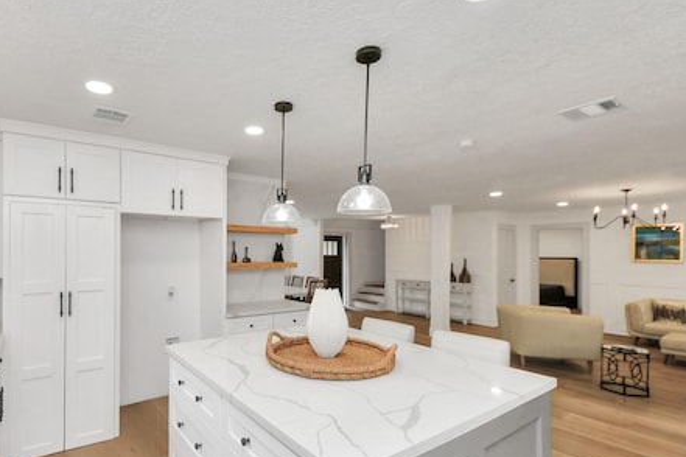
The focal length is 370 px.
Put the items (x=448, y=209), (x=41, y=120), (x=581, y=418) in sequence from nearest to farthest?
1. (x=41, y=120)
2. (x=581, y=418)
3. (x=448, y=209)

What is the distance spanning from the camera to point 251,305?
4.09 meters

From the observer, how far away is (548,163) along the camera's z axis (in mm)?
4093

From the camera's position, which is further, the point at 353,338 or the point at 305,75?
the point at 353,338

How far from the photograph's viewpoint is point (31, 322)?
7.68 feet

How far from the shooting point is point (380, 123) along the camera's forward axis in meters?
2.79

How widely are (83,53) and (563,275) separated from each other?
1097 centimetres

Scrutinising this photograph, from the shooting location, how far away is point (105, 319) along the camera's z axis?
105 inches

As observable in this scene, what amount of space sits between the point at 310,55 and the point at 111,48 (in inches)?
35.9

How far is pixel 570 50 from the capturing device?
6.40ft

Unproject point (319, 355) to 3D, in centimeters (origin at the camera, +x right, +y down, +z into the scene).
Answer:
(-14, 68, 192)

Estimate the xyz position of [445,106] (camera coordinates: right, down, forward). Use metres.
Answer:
(0.61, -0.75, 2.55)

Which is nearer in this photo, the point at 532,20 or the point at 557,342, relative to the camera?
the point at 532,20

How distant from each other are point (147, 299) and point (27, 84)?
83.6 inches

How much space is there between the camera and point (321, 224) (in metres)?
8.44

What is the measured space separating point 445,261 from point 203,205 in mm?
4654

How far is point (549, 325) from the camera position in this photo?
4.81m

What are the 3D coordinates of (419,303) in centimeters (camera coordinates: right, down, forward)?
(170, 182, 897)

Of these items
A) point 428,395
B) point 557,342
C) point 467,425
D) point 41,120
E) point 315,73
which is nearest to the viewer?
point 467,425

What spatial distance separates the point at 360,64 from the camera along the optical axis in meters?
1.94

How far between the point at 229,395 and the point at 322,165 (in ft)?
9.25

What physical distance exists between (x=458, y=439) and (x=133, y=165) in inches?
116

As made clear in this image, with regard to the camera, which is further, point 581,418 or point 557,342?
point 557,342
